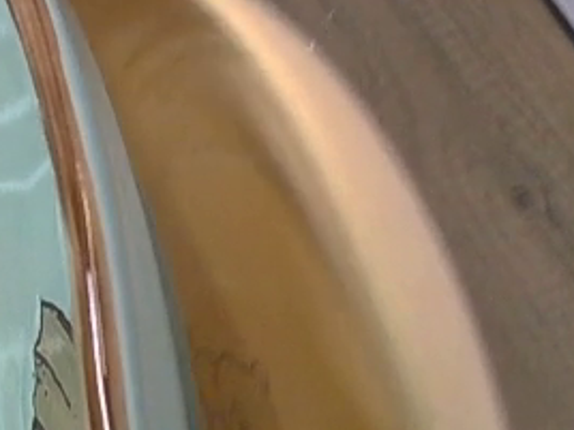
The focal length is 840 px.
What is the depth value of the point at (x=506, y=116) in inches? Round it.
Answer: 17 inches.
Is the point at (x=549, y=170) or is the point at (x=161, y=409) the farther one from the camera?
Answer: The point at (x=549, y=170).
How far does the camera sit from the point at (x=116, y=274) in inches? Round it.
Answer: 3 inches.
i need the depth for the point at (x=448, y=142)
(in inches) Round it.
Answer: 16 inches.
How far into the scene is the point at (x=527, y=396), counting from the camera in inches? Round it.
Answer: 14 inches.
